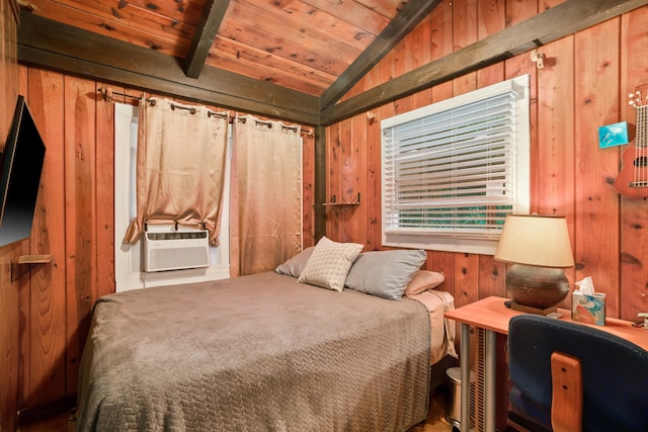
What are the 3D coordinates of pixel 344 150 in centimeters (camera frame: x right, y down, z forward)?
(21, -66, 314)

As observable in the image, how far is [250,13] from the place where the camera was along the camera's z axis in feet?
7.47

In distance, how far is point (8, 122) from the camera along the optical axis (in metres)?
1.38

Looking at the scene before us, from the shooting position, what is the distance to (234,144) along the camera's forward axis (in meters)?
2.86

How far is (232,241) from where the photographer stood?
2857 mm

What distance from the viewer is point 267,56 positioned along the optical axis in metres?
2.66

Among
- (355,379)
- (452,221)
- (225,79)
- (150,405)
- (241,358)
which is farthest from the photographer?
(225,79)

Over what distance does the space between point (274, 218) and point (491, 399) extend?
2176 millimetres

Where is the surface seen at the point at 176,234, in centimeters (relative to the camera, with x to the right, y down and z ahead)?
(-118, 15, 251)

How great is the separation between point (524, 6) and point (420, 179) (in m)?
1.21

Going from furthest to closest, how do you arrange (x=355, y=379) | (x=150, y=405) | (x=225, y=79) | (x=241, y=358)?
(x=225, y=79)
(x=355, y=379)
(x=241, y=358)
(x=150, y=405)

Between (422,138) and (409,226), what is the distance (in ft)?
2.30

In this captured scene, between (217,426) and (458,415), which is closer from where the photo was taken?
(217,426)

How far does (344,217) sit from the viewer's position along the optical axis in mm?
3145

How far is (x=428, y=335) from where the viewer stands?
1.86 m

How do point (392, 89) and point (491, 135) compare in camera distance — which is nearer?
point (491, 135)

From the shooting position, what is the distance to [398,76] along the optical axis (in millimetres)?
2602

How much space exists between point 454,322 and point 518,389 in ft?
3.16

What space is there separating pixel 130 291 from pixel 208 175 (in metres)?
1.06

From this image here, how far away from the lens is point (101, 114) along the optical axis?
2254mm

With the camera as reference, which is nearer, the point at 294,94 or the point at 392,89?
the point at 392,89

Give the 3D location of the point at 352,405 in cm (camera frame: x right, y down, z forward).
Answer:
(13, 85, 141)

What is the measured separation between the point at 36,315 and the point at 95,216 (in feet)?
2.33
